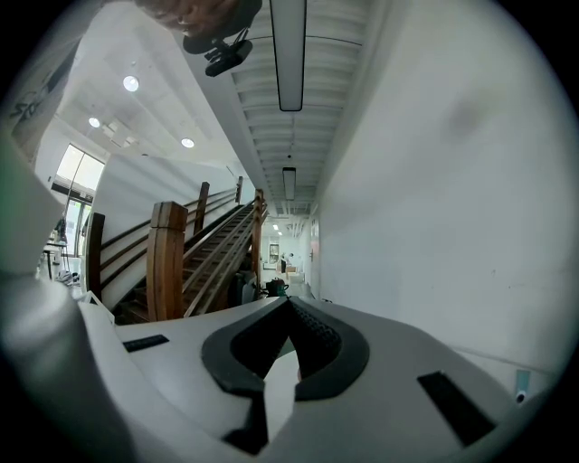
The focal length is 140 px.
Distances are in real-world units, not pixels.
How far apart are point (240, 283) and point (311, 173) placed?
228.8 centimetres

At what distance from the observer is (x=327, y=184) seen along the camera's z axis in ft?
6.84

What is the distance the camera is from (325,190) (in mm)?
2226

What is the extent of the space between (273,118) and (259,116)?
0.17 meters

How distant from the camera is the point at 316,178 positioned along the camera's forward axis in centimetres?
269.3

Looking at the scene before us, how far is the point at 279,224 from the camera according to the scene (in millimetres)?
4181

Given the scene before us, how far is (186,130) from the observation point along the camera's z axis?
193.3 centimetres

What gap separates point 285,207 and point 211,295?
3.05m

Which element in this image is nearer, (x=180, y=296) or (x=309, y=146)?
(x=180, y=296)

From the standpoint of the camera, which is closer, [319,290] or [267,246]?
[319,290]

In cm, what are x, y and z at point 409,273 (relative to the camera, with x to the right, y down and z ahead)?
(55.5, 19.9, 49.2)

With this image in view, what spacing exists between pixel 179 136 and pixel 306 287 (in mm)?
4918

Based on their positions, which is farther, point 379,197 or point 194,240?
point 194,240

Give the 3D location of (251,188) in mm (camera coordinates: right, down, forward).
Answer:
(-1452, -1620, 5047)

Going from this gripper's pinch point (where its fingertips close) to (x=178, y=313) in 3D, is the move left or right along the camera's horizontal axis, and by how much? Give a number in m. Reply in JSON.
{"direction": "left", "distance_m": 0.662}

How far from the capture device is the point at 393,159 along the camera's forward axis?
0.58 m

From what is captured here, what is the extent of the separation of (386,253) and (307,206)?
321.0cm

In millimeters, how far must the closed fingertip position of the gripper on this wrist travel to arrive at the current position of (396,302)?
782

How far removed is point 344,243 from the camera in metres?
1.39

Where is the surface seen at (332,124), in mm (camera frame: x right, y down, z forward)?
(527, -1280, 1359)

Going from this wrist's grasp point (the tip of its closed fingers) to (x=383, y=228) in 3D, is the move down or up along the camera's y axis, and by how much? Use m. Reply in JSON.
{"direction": "up", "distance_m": 0.066}

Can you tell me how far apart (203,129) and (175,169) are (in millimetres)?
922

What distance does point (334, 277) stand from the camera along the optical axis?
166.4cm

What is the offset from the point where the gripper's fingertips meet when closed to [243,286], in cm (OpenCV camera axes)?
(-63.6, 74.9, 172.1)

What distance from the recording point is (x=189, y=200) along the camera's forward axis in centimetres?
247.8

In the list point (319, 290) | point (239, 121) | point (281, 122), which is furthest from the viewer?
point (319, 290)

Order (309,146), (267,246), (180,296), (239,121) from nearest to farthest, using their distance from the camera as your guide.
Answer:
(180,296) → (239,121) → (309,146) → (267,246)
